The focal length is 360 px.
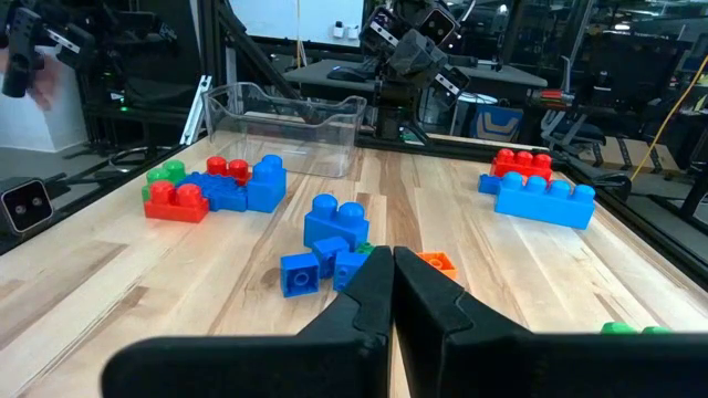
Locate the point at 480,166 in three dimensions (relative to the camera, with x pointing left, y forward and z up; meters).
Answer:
(-0.243, 0.720, 0.066)

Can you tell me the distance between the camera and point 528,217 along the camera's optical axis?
523mm

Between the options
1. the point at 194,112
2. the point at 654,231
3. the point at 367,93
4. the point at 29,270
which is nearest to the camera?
the point at 29,270

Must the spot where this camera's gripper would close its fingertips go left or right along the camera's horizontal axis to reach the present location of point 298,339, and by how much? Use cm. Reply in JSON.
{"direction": "left", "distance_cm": 1.7}

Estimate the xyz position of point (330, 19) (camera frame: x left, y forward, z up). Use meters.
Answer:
(0.258, 3.050, 1.542)

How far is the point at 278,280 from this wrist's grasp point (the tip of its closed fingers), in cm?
26.0

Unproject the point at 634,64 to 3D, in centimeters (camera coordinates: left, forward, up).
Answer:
(-156.6, 202.0, 76.8)

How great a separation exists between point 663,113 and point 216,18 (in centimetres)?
253.5

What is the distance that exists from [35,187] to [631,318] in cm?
61.6

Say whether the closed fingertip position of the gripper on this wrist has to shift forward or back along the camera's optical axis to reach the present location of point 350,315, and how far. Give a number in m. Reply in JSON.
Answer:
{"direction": "back", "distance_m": 0.045}

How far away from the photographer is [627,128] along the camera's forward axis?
2.54 m

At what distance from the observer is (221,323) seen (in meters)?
0.29

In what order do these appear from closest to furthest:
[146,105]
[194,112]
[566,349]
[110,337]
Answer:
[566,349], [110,337], [194,112], [146,105]

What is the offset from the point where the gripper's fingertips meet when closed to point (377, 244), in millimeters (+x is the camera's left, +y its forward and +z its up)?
(-10, 312, -35)

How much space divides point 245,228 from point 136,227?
0.386 feet

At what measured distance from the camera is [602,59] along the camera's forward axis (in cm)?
202.5

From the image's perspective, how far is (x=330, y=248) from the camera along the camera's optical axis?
1.127ft

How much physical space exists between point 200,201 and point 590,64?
7.817ft

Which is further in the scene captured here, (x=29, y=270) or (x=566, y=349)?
(x=29, y=270)

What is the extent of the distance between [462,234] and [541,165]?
0.804 feet

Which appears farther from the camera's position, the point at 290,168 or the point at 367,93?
the point at 367,93

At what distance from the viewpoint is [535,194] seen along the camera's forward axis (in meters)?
0.51

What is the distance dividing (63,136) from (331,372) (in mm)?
3526

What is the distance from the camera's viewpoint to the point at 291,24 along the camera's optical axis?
10.014ft

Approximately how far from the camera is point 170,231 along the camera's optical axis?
15.72 inches

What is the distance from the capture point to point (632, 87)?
2.07 m

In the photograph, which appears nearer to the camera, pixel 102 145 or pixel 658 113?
pixel 658 113
